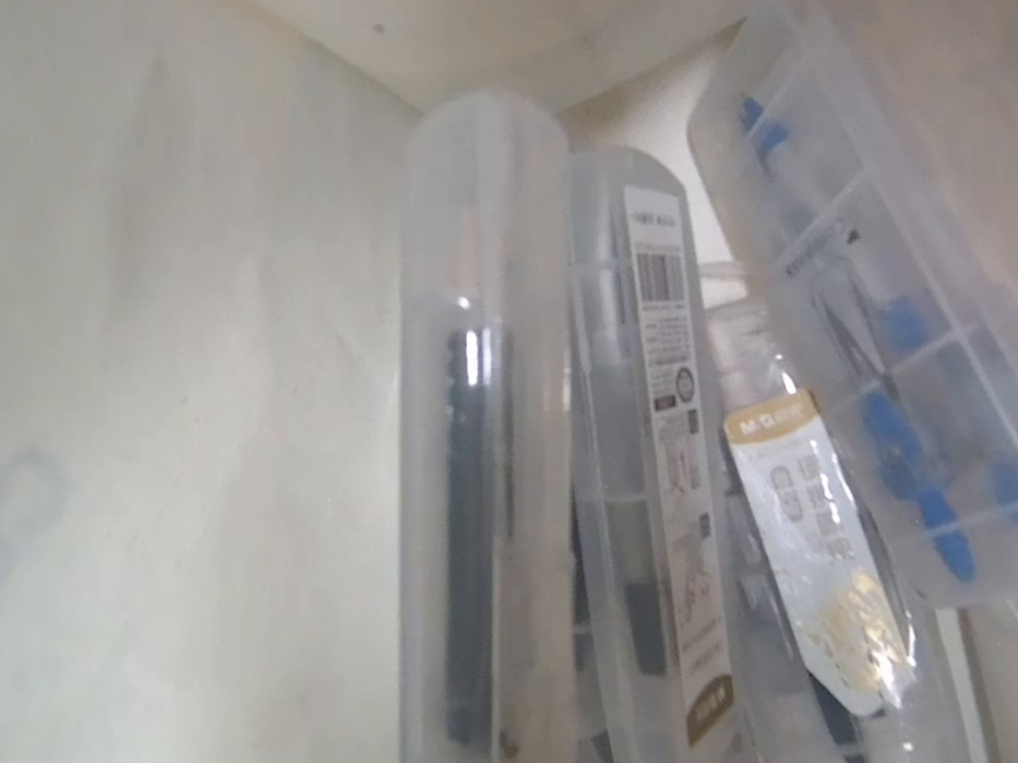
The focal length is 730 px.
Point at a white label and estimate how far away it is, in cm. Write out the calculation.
Location: (797, 489)
Endpoints: (773, 573), (865, 541)
Span in pixels = sqrt((865 - 773)**2 + (573 - 541)**2) = 97 px
Real span ~ 2.2 cm
Distance from the camera = focal length * real span / span in pixels = 730 * 2.2 / 97 = 16.6 cm
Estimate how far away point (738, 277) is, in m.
0.179
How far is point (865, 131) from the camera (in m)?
0.146
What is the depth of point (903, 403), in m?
0.151
